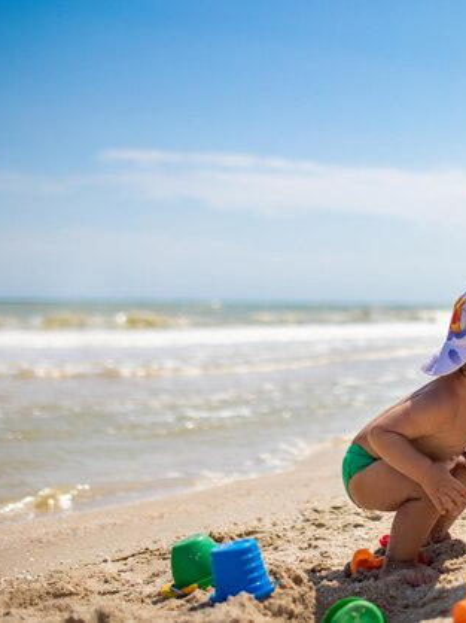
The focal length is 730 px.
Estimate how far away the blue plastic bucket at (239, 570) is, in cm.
245.4
